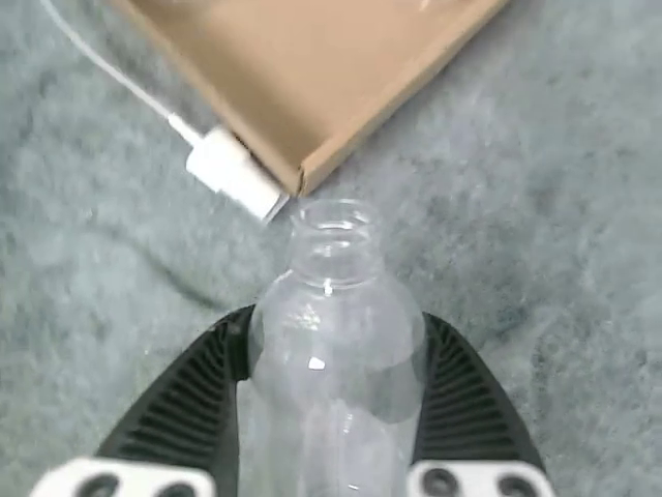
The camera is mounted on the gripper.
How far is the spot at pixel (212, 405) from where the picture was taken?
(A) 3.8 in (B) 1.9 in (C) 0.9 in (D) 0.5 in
A
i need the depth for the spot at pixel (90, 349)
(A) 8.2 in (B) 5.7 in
A
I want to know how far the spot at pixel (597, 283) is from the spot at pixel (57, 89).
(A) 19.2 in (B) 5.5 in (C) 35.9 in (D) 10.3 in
D
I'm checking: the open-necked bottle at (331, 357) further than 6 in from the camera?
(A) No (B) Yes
A
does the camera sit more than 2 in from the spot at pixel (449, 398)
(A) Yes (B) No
A
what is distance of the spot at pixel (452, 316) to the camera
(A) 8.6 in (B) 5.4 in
A
